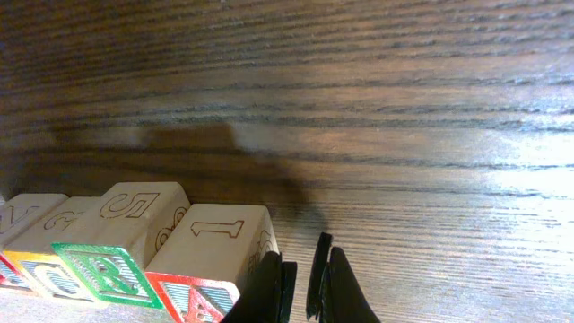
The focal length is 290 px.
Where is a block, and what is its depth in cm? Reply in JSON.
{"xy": [110, 245], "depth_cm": 8.3}
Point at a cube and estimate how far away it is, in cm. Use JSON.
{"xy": [24, 209], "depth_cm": 12.0}
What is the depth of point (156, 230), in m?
0.092
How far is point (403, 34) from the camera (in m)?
0.064
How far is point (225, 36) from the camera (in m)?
0.073
